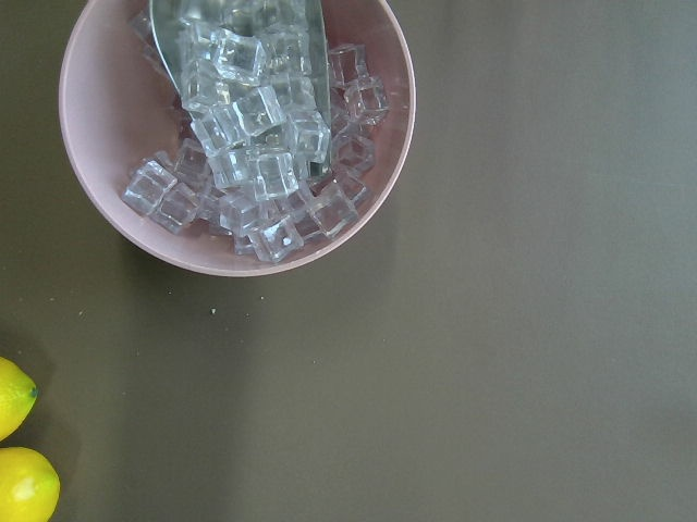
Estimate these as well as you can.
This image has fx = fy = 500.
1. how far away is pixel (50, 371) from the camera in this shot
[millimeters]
Roughly 374 millimeters
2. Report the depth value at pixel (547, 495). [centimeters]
Roughly 37.8 centimeters
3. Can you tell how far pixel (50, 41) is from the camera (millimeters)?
Roughly 375 millimeters
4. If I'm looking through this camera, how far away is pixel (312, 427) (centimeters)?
Roughly 37.6 centimeters
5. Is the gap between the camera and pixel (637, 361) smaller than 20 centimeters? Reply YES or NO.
NO
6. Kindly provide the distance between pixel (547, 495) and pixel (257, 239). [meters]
Roughly 0.288 meters
